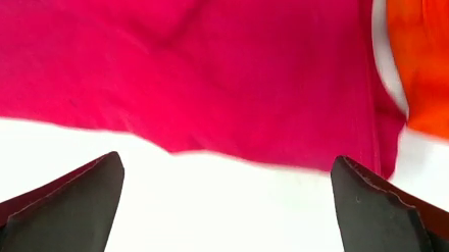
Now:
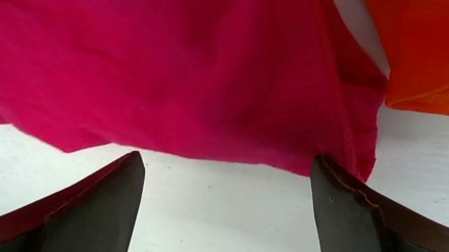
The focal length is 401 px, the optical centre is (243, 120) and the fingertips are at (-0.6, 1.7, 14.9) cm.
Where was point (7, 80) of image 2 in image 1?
[144, 97]
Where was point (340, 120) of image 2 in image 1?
[374, 141]
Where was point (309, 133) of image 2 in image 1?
[353, 149]
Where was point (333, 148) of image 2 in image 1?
[365, 160]
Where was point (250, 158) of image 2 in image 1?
[311, 167]
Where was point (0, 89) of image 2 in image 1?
[135, 104]
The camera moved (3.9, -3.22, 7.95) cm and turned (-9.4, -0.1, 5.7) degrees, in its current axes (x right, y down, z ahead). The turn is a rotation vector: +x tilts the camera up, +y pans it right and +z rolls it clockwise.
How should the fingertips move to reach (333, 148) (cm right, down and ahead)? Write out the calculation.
Same point in image 1: (365, 160)
Lens distortion: small
Without the rotation = (365, 160) rotated by (9.4, 0.1, -5.7) degrees = (366, 82)
Shift in y = 82 - 148 = -66 px
Pixels from centre = 82 - 120 = -38 px
Depth = (focal length * move down - pixels from centre * move ahead) / shift = (401 * (-3.22) - (-38) * 7.95) / (-66) = (-1291.22 - (-302.1)) / (-66) = -989.12 / (-66) = 15.0 cm
Right of the camera = (x - centre x) * depth / focal length = (333 - 243) * 15.0 / 401 = 3.4 cm
Down from the camera = (y - centre y) * depth / focal length = (148 - 120) * 15.0 / 401 = 1.0 cm
From the fingertips = (right, down, depth) - fingertips = (3.4, 1.0, 15.0) - (-0.6, 1.7, 14.9) = (4.0, -0.7, 0.1) cm
Between the fingers? maybe
